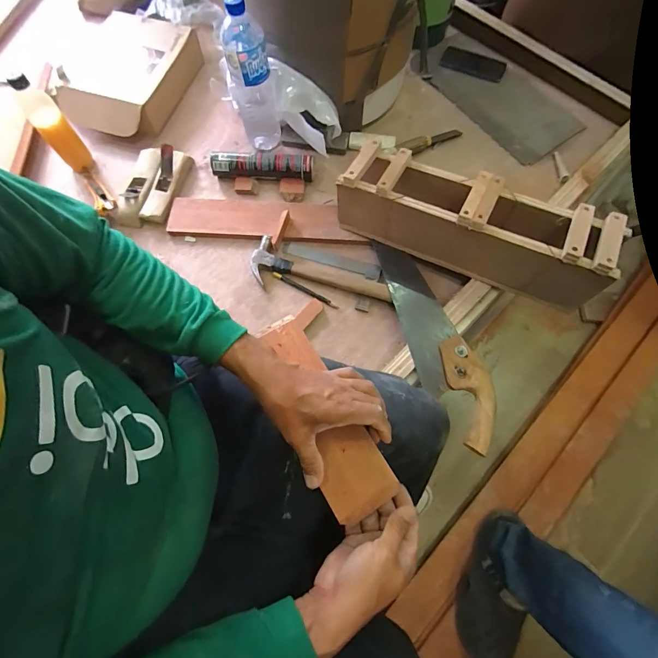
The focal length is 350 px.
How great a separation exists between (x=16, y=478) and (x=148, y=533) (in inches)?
5.68

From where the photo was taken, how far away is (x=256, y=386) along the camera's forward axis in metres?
0.379

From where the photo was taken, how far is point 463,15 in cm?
85.8

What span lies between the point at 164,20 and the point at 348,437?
1011 millimetres

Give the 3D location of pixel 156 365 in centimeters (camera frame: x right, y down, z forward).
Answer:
(-19.1, 4.1, 38.7)

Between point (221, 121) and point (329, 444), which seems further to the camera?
point (221, 121)

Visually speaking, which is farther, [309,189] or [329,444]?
[309,189]

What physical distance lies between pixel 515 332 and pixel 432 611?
2.338ft

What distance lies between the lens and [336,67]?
2.088ft

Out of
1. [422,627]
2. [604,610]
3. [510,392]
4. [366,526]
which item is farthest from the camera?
[510,392]

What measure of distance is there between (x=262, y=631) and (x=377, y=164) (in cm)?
66.2

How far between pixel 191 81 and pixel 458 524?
1.217 m

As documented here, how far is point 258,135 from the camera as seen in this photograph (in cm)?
75.4

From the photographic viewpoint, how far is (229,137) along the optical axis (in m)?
0.803

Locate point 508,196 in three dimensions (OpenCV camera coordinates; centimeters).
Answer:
(28.3, -20.9, 55.3)

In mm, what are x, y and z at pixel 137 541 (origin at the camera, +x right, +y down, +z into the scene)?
(-157, 174, 287)

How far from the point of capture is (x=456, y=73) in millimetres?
832

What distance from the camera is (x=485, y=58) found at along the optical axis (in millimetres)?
846

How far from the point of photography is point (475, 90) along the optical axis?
0.812 metres

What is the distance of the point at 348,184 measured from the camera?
578 millimetres

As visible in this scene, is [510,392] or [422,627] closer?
[422,627]

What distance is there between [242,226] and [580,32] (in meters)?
0.903

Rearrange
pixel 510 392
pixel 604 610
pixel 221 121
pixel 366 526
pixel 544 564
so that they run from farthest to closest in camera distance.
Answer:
pixel 510 392 → pixel 221 121 → pixel 544 564 → pixel 604 610 → pixel 366 526
